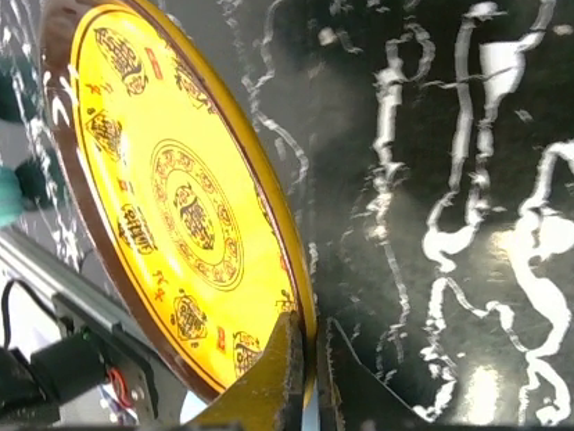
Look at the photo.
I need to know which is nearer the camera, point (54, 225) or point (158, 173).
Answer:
Point (158, 173).
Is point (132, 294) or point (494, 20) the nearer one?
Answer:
Point (494, 20).
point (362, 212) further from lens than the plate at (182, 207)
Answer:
Yes.
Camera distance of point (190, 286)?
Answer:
21.5 centimeters.
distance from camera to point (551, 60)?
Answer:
17.3 centimeters.
